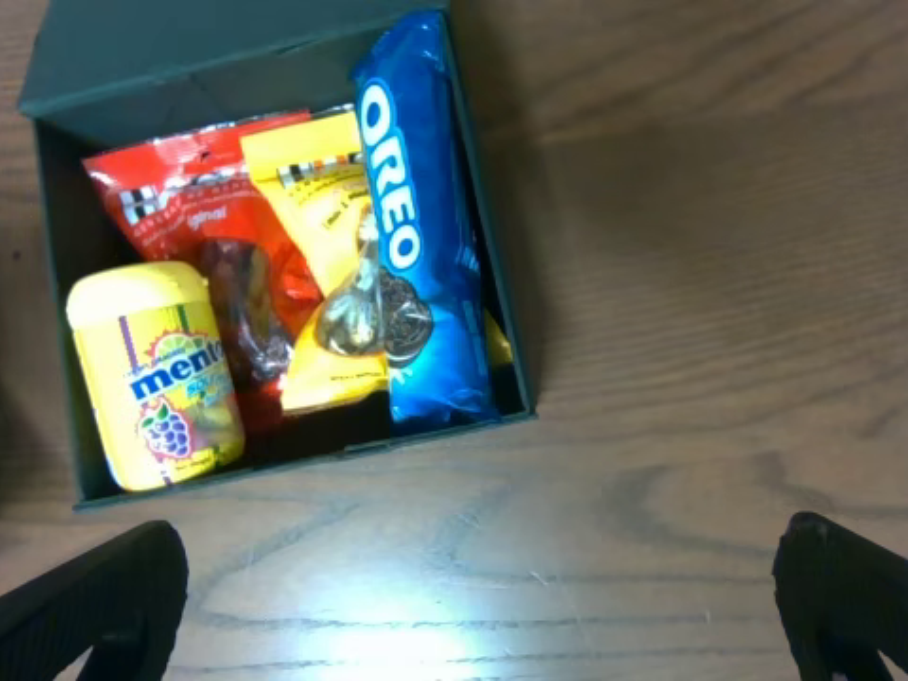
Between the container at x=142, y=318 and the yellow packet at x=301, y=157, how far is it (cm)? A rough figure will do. 11 cm
